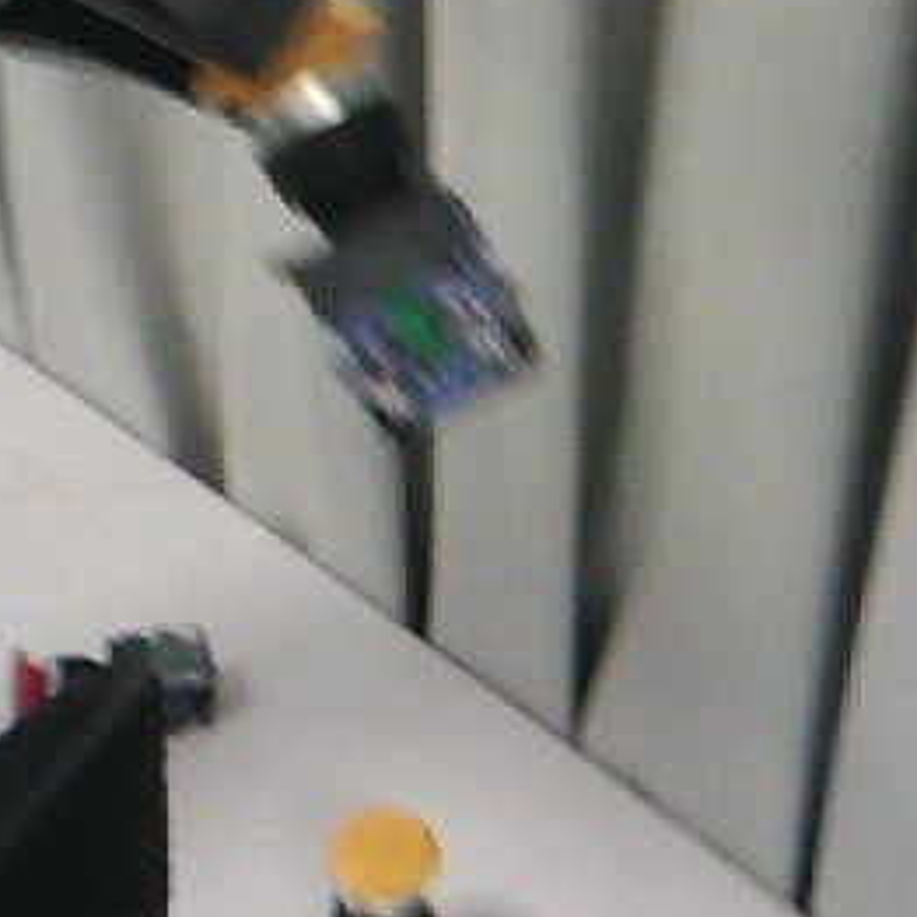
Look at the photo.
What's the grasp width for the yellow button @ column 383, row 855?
3.6 centimeters

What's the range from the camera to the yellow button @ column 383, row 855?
57.4 centimeters

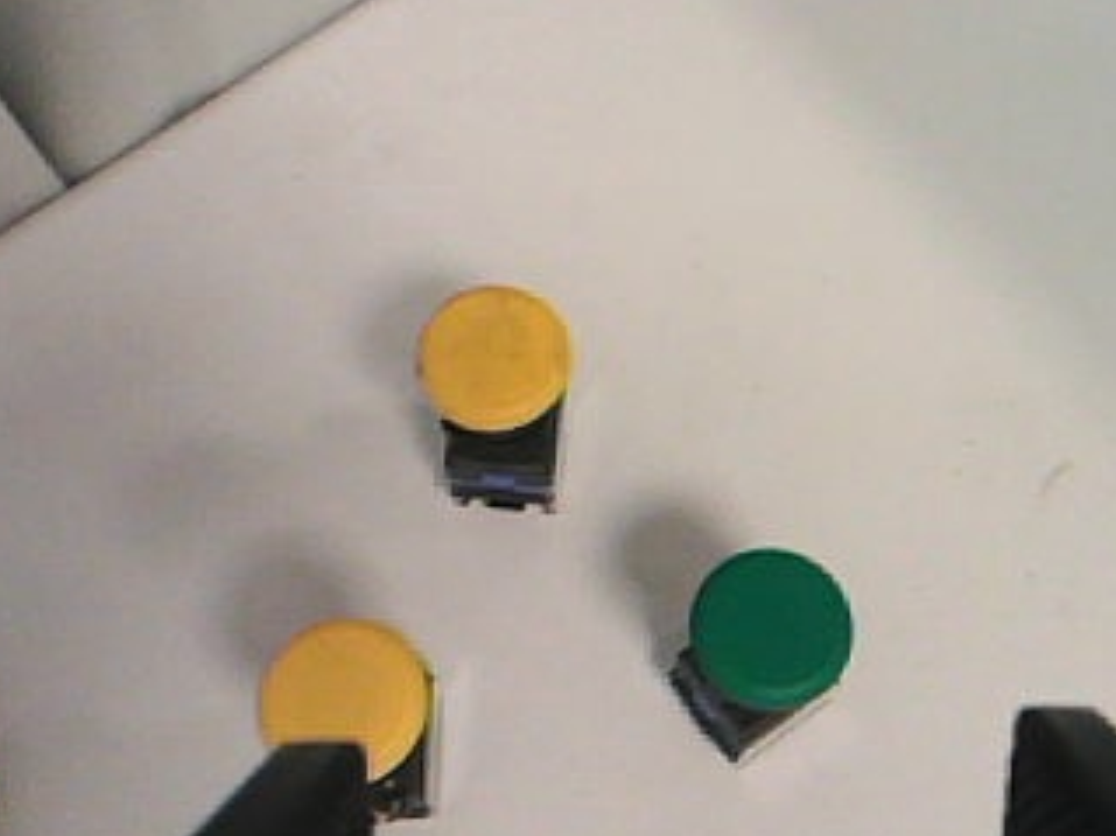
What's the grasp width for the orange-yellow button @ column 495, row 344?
3.7 centimeters

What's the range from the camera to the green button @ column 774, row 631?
39.9 centimeters

